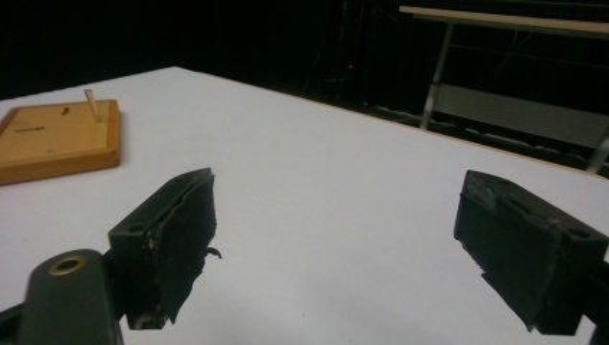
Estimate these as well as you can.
camera-nearest of the board @ <58, 140> and point <203, 301> = point <203, 301>
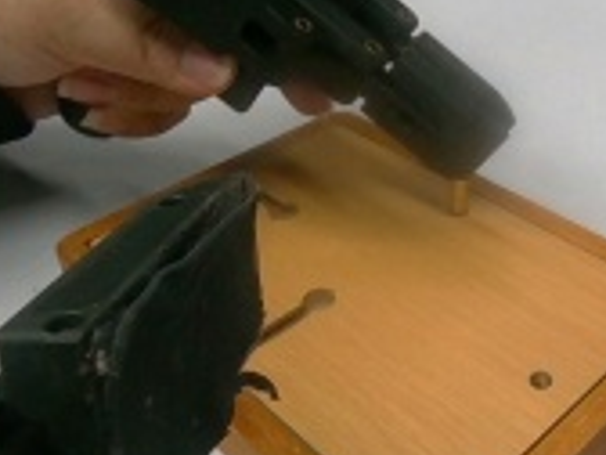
camera-nearest of point <304, 41> and the short brass-coloured stub @ <459, 193> = point <304, 41>
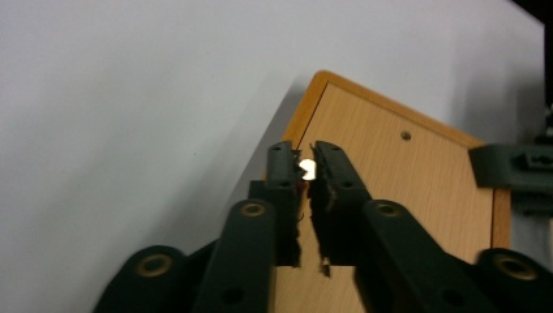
camera-nearest of point <149, 294> and point <404, 188> = point <149, 294>
